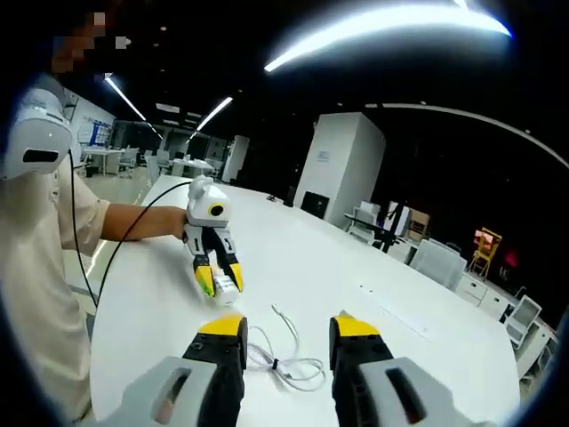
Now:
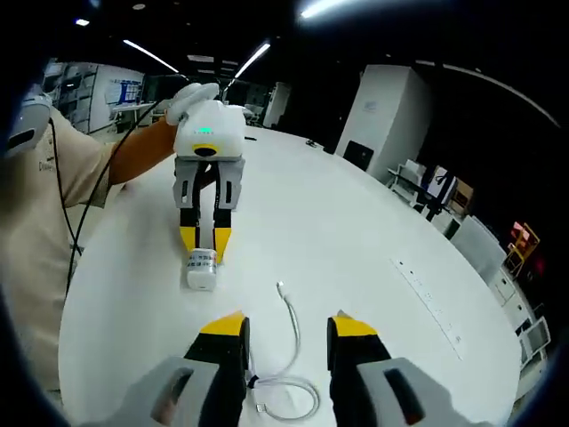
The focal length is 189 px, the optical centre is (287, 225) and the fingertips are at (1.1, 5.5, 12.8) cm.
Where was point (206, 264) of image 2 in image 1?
[231, 285]
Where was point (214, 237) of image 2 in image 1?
[230, 271]
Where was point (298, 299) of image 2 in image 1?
[291, 314]
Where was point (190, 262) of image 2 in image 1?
[218, 285]
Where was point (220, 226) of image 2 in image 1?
[232, 263]
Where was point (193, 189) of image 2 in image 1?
[202, 243]
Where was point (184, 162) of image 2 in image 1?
[193, 227]
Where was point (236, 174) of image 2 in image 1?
[227, 234]
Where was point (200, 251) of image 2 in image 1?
[222, 277]
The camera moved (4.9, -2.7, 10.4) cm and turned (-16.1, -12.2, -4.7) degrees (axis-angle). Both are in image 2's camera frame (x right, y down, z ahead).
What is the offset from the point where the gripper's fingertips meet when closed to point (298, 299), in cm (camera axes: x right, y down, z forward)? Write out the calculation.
In image 1: (291, 314)
Lens distortion: too large to triangulate
Estimated depth: about 22.7 cm
Right of the camera: about 1.4 cm
Down from the camera: about 9.4 cm
Offset = (right, down, depth) - fingertips = (1.4, 9.4, 22.7) - (1.1, 5.5, 12.8) = (0.3, 3.9, 9.9) cm
If I closed now, would that point be between the fingertips? no
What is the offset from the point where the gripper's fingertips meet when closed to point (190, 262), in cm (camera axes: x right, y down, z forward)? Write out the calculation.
In image 1: (218, 285)
Lens distortion: significant, but it mostly cancels in the depth
With the camera's turn undone = (218, 285) rotated by (16.1, 12.2, 4.7) degrees = (261, 225)
Disparity in x = 261 - 190 = 71 px
Pixels from centre = 261 - 287 = -26 px
Depth = (focal length * move right - pixels from centre * move ahead) / disparity = (189 * 4.9 - (-26) * 10.4) / 71 = (926.1 - (-270.4)) / 71 = 1196.5 / 71 = 16.9 cm
Right of the camera: about -9.7 cm
Down from the camera: about 3.7 cm
Offset = (right, down, depth) - fingertips = (-9.7, 3.7, 16.9) - (1.1, 5.5, 12.8) = (-10.8, -1.8, 4.1) cm
If I closed now, would that point be between the fingertips? no
